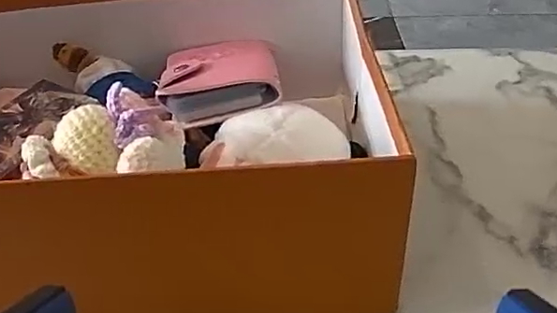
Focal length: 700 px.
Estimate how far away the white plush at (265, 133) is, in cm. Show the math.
True size ≈ 7.3 cm
Edges: (216, 137), (340, 129)
Size in pixels = √((340 − 216)² + (137 − 129)²) = 124 px
Distance = focal length × true size ÷ size in pixels = 700 × 7.3 ÷ 124 = 41.2 cm
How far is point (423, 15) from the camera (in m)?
1.47
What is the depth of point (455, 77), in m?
0.57
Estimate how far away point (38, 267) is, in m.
0.33
